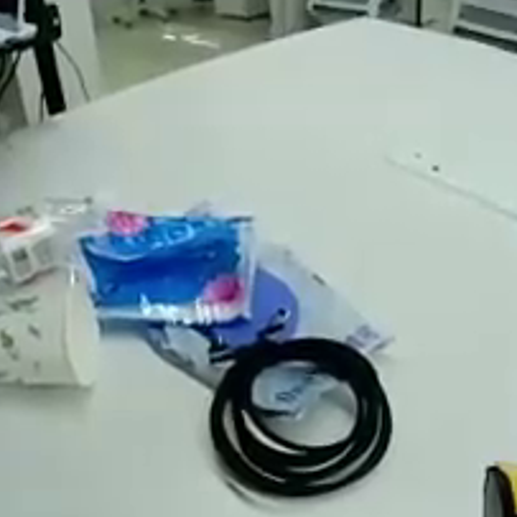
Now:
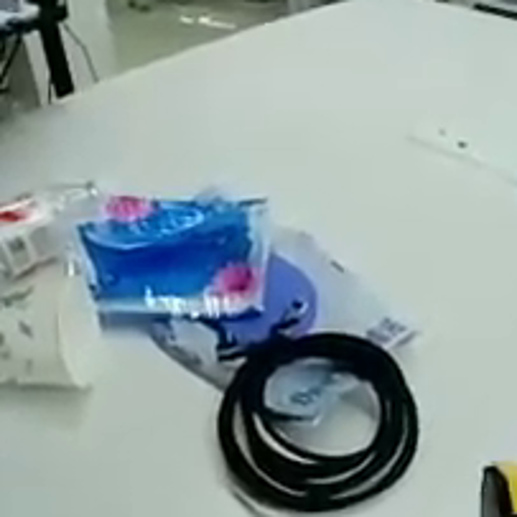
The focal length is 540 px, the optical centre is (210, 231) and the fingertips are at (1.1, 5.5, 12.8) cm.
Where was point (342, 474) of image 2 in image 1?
[323, 464]
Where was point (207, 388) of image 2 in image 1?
[200, 388]
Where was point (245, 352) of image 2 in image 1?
[234, 355]
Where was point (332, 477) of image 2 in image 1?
[314, 466]
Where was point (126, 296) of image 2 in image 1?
[123, 304]
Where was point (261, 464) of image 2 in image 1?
[249, 455]
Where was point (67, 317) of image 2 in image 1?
[72, 322]
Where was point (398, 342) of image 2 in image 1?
[373, 347]
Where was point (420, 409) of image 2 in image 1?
[392, 407]
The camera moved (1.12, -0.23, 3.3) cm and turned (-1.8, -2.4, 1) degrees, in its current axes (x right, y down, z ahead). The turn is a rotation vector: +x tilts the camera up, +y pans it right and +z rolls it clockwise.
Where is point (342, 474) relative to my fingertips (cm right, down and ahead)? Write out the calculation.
Same point in image 1: (323, 464)
Lens distortion: too large to triangulate
Estimated depth ≈ 25.0 cm
Right of the camera ≈ 6.7 cm
Down from the camera ≈ 12.5 cm
From the fingertips = (right, down, depth) − fingertips = (6.7, 12.5, 25.0) − (1.1, 5.5, 12.8) = (5.6, 7.0, 12.2) cm
Between the fingers? no
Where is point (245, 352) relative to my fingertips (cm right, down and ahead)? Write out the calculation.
Same point in image 1: (234, 355)
Lens distortion: small
With the camera's turn undone = (234, 355) rotated by (1.8, 2.4, -1) degrees = (258, 337)
Shift in y = 337 − 352 = -15 px
Pixels from centre = 337 − 231 = 106 px
Depth = (focal length × move down − pixels from centre × move ahead) ÷ shift = (540 × (-0.23) − 106 × 3.3) ÷ (-15) = (-124.2 − 349.8) ÷ (-15) = -474 ÷ (-15) = 31.6 cm
Right of the camera ≈ 2.1 cm
Down from the camera ≈ 7.3 cm
From the fingertips = (right, down, depth) − fingertips = (2.1, 7.3, 31.6) − (1.1, 5.5, 12.8) = (1.0, 1.8, 18.8) cm
Between the fingers? no
